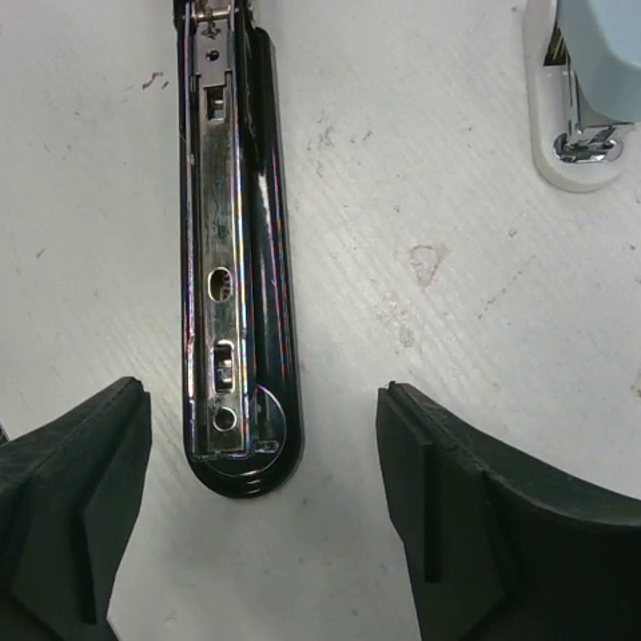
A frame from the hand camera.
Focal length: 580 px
Q: In the photo, does the stapler at <610, 50> appear to the left of the hand?
A: no
Q: How far to go forward till I'm level with the stapler at <610, 50>? Report lengths in centimeters. Answer in a sentence.
A: The remaining forward travel before the fingers are even with the stapler at <610, 50> is 5.4 centimeters.
